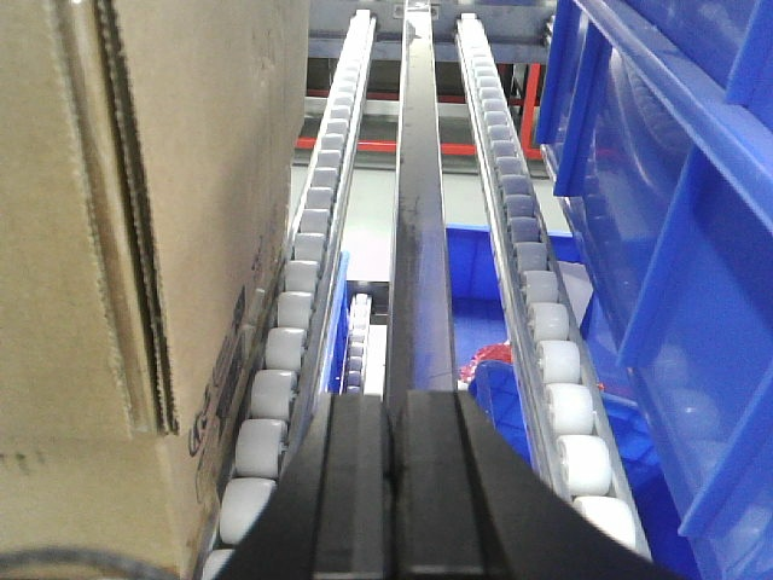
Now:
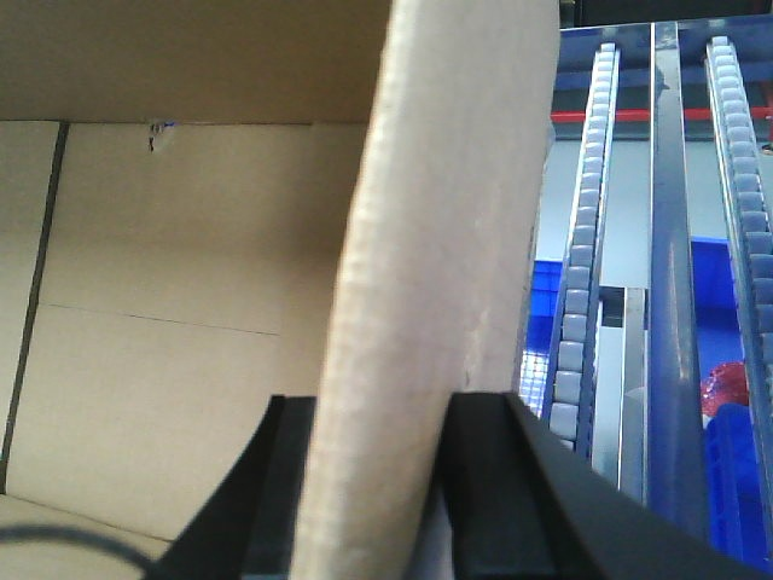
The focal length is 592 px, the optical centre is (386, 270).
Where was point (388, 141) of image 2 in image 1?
out of view
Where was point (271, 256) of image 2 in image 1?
out of view
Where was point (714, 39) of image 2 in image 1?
[463, 15]
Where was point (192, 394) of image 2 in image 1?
out of view
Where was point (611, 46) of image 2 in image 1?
[367, 13]
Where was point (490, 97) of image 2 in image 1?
out of view
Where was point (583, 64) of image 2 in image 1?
[341, 32]
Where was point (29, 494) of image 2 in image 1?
out of view
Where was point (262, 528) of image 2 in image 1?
on the gripper
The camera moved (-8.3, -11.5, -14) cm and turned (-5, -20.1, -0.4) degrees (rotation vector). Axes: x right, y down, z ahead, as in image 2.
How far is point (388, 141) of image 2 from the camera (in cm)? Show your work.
Match in image 1: out of view, so can't triangulate
Estimated depth ≈ 8.1 cm
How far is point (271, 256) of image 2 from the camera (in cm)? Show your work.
Match in image 1: out of view, so can't triangulate
Estimated depth ≈ 36.1 cm
